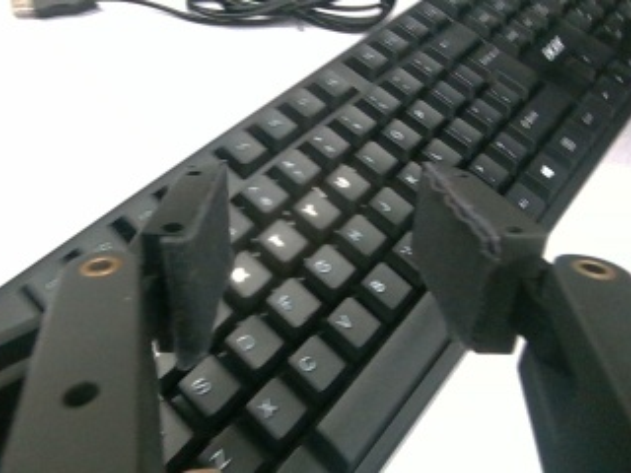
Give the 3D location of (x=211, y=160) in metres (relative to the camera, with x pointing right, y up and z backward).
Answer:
(-0.042, 0.031, -0.171)

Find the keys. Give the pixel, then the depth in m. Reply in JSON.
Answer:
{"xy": [468, 89], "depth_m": 0.211}

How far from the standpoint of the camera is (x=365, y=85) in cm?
20.5

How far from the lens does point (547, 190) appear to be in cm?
18.9

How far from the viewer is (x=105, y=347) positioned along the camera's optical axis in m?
0.059

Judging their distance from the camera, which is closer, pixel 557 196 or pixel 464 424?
pixel 464 424

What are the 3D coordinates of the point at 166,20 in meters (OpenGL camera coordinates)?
(-0.085, 0.123, -0.238)

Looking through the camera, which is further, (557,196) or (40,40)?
(40,40)

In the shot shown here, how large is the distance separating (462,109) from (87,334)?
19.5cm

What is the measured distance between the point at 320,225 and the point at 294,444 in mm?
74

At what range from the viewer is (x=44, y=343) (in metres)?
0.058

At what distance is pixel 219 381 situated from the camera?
13.0cm

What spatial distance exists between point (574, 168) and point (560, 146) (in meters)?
0.012

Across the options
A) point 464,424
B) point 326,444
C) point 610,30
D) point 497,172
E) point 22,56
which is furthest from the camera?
point 610,30

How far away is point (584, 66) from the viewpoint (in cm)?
23.8

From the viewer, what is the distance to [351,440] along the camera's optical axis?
12.9 cm

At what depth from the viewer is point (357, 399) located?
13.5 cm
